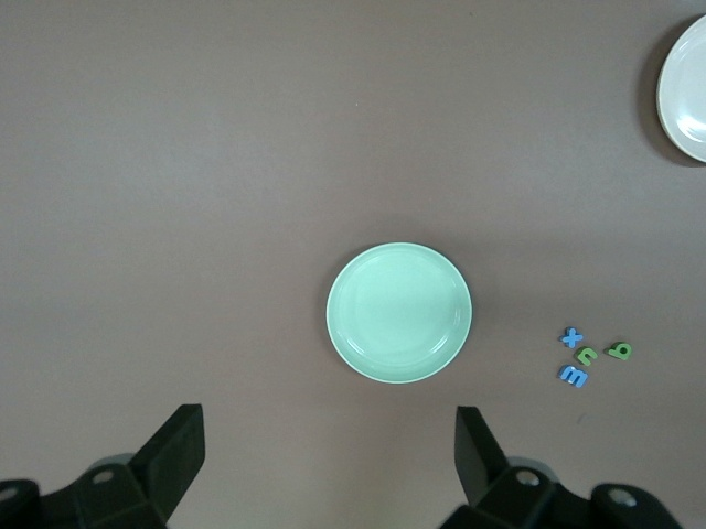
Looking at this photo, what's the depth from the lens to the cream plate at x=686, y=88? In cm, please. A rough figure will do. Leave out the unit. 57
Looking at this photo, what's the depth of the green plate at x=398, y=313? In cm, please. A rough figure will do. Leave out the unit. 61
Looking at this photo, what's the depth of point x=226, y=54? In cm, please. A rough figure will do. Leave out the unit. 56
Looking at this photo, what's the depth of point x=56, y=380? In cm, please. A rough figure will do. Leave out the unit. 62
